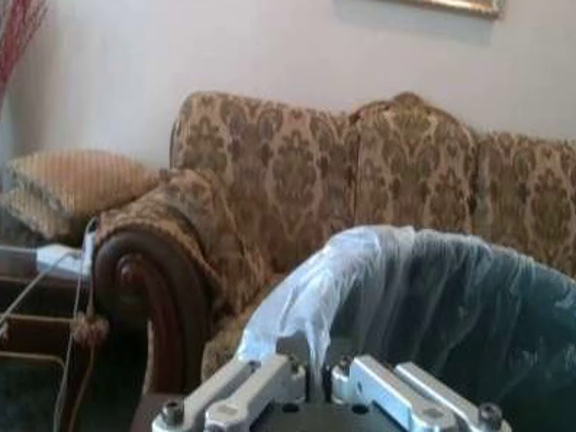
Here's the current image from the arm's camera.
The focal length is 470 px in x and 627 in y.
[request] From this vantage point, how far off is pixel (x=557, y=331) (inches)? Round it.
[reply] 10 in
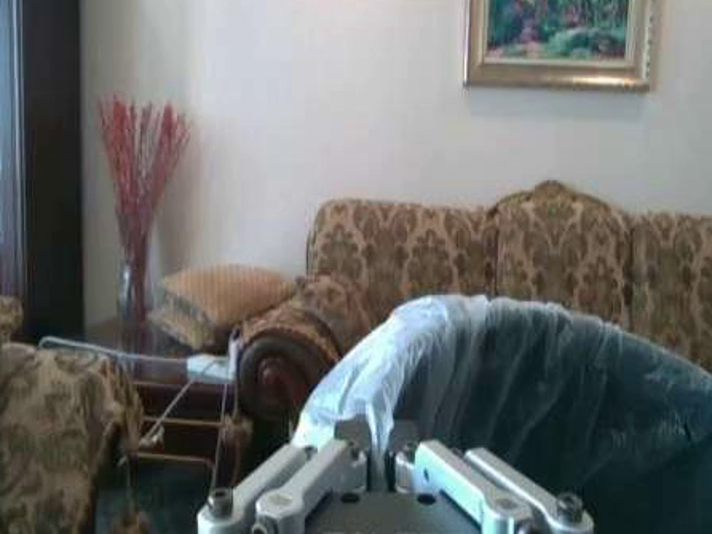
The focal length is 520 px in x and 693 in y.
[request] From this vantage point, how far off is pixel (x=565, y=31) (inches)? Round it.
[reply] 89 in
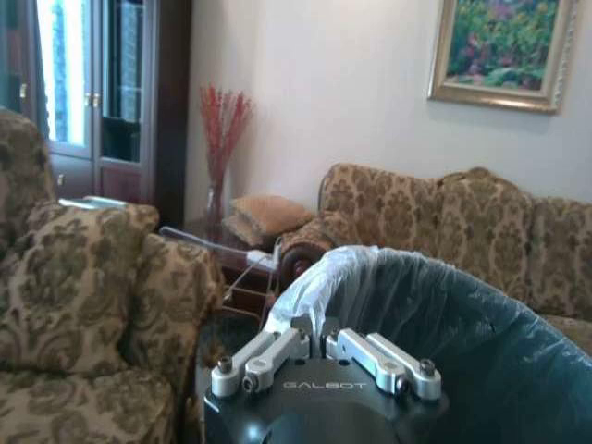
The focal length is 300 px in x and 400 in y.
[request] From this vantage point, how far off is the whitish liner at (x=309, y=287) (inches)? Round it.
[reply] 8 in
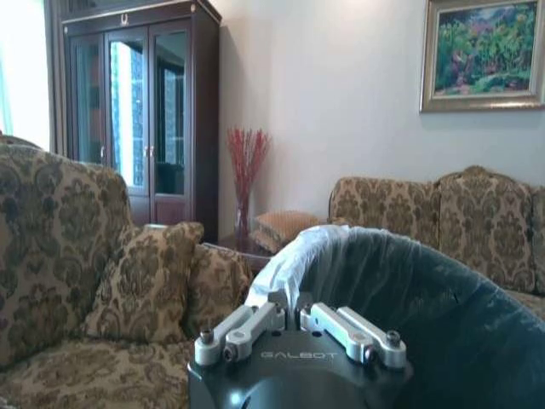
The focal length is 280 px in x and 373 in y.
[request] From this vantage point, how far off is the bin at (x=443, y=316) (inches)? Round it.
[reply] 10 in
